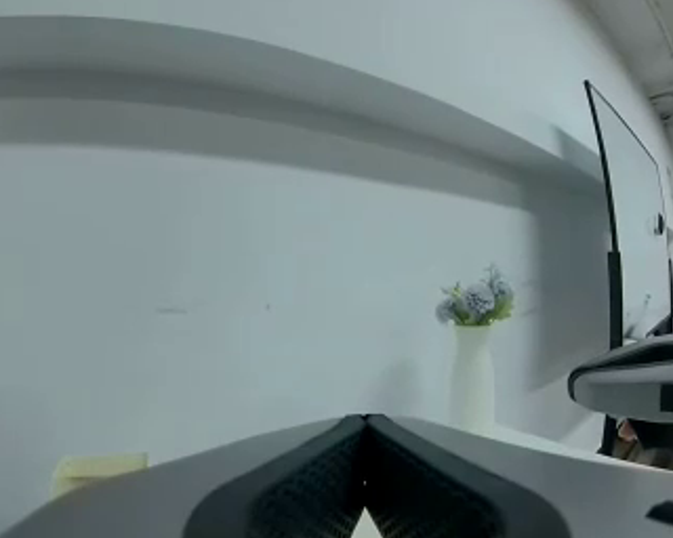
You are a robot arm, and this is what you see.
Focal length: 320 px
Query: Give me the range from the camera to the surface at (114, 438).
a: 46.4 centimetres
b: 72.3 centimetres
Result: a: 46.4 centimetres
Query: Give me the range from the camera to the surface at (196, 402).
a: 25.0 centimetres
b: 53.4 centimetres
c: 113.8 centimetres
d: 242.7 centimetres
Result: b: 53.4 centimetres
Query: Give me the range from the camera to the surface at (125, 24).
a: 36.3 centimetres
b: 20.0 centimetres
Result: a: 36.3 centimetres
Query: Give me the range from the camera to the surface at (278, 404).
a: 60.0 centimetres
b: 124.7 centimetres
c: 86.5 centimetres
d: 179.7 centimetres
Result: a: 60.0 centimetres
Query: Give me the range from the camera to the surface at (621, 265).
a: 72.7 centimetres
b: 103.8 centimetres
Result: a: 72.7 centimetres
Query: Give me the range from the camera to the surface at (491, 280).
a: 6.9 centimetres
b: 13.9 centimetres
c: 55.8 centimetres
d: 27.9 centimetres
Result: c: 55.8 centimetres
Query: For this image, determine the depth of the surface at (158, 5).
a: 22.2 centimetres
b: 37.3 centimetres
c: 13.2 centimetres
d: 7.8 centimetres
Result: b: 37.3 centimetres
Query: Please determine how far apart the surface at (125, 24) and the surface at (491, 280) are.
a: 8.1 centimetres
b: 76.3 centimetres
c: 36.2 centimetres
d: 17.1 centimetres
Result: b: 76.3 centimetres
